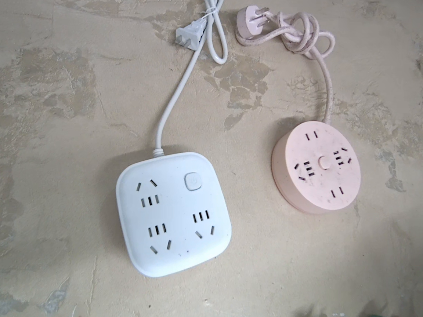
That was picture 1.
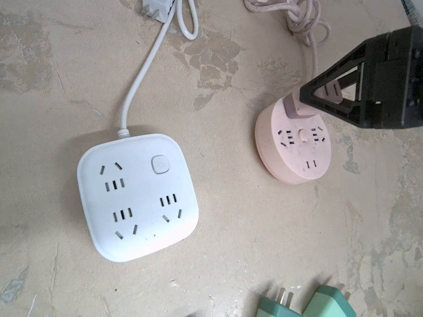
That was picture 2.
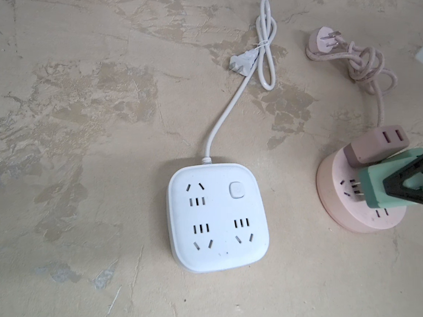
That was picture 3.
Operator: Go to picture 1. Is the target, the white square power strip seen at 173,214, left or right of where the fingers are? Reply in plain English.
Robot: To grasp the white square power strip seen at 173,214, the jaws have to slide left.
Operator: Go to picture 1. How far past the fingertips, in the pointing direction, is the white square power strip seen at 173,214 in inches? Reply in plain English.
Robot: Measured along the approach axis, the fingertips are short of the white square power strip seen at 173,214 by 4.8 inches.
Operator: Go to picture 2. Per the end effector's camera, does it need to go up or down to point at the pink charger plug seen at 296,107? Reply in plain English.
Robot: For the fingers to point right at the pink charger plug seen at 296,107, the wrist-cam view says move up.
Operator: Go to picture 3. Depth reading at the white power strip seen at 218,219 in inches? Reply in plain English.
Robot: The distance from the camera to the white power strip seen at 218,219 is 9.5 inches.
